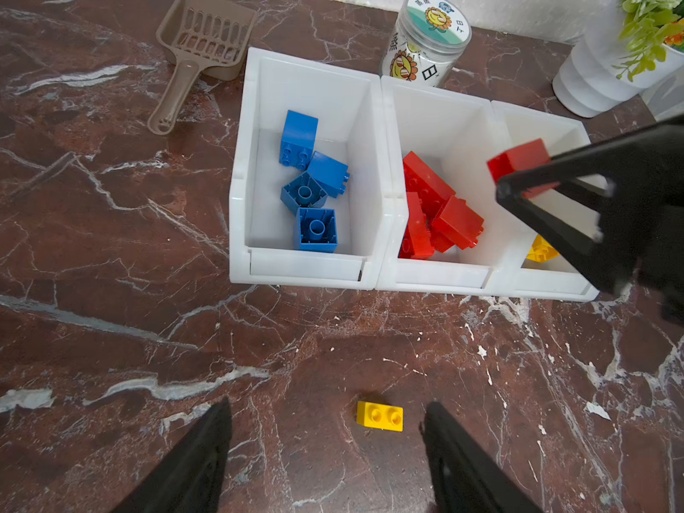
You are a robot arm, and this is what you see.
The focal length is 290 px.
| can see the red lego | Yes. |
